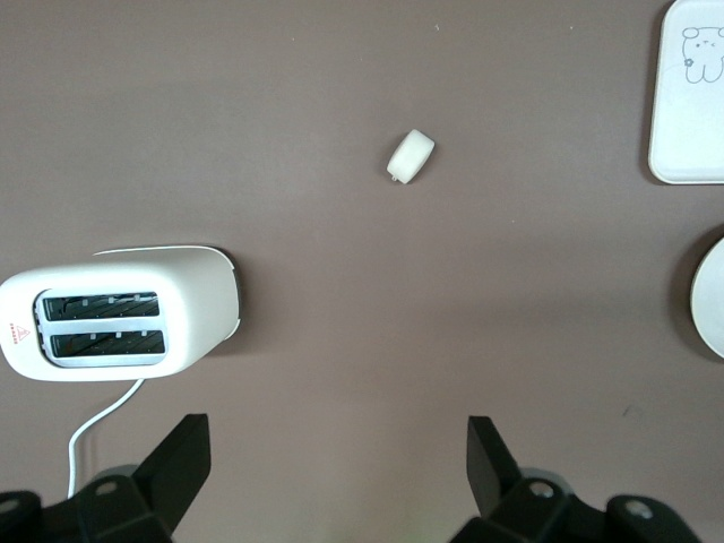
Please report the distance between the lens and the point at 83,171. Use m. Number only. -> 0.597
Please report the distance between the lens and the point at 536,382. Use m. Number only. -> 0.610
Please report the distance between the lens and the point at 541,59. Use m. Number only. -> 0.544
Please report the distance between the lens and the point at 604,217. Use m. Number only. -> 0.570
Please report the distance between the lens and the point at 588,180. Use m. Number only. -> 0.563
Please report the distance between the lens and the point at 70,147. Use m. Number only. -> 0.593
